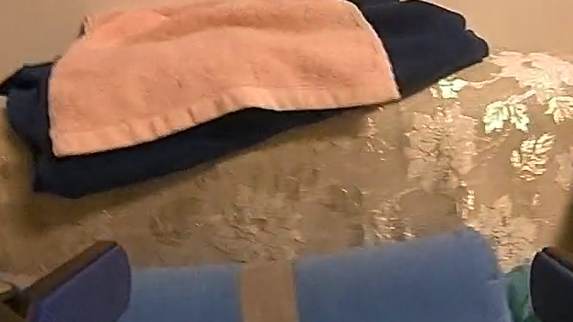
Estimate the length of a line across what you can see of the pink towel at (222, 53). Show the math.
Physical size ≈ 28.7 cm
Opposite edges: (50, 83), (372, 28)
Apparent size = sqrt((372 - 50)^2 + (83 - 28)^2) = 327 px
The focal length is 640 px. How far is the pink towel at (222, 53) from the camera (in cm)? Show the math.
Distance from the camera = focal length * physical size / apparent size = 640 * 28.7 / 327 = 56.2 cm
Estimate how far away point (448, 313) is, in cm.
46.0
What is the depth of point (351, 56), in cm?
53.5
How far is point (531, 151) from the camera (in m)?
0.589
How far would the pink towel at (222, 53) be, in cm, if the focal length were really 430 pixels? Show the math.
Distance from the camera = focal length * physical size / apparent size = 430 * 28.7 / 327 = 37.7 cm
